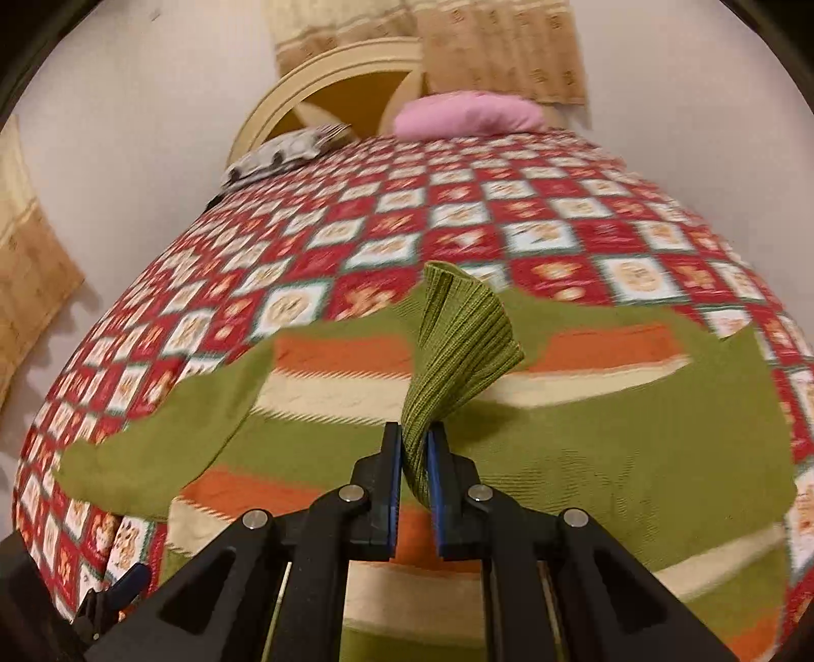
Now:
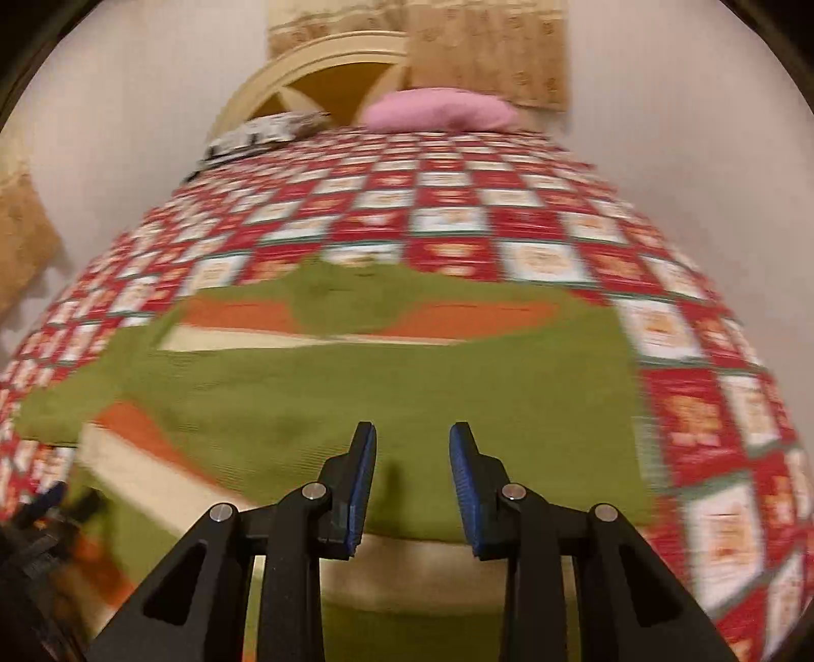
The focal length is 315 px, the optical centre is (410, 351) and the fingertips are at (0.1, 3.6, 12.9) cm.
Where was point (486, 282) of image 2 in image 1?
[603, 306]
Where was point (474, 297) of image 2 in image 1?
[602, 323]
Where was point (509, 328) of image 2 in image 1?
[641, 354]
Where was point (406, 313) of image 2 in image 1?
[544, 346]
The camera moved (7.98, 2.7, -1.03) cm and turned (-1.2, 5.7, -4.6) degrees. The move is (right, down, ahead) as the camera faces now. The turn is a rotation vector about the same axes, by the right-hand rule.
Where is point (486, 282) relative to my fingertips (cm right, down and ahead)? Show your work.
Same point in image 1: (603, 306)
Lens distortion: too large to triangulate
Depth ~ 25.2 cm
Right of the camera ~ 6.4 cm
Down from the camera ~ -5.7 cm
From the fingertips = (right, down, depth) - fingertips = (6.4, -5.7, 25.2) - (0.1, 3.6, 12.9) = (6.3, -9.3, 12.3) cm
Between the fingers? no
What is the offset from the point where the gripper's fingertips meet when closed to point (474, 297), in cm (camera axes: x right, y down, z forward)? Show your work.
Same point in image 1: (602, 323)
Lens distortion: too large to triangulate
Depth ~ 24.0 cm
Right of the camera ~ 5.1 cm
Down from the camera ~ -4.2 cm
From the fingertips = (right, down, depth) - fingertips = (5.1, -4.2, 24.0) - (0.1, 3.6, 12.9) = (5.0, -7.8, 11.1) cm
Between the fingers? no
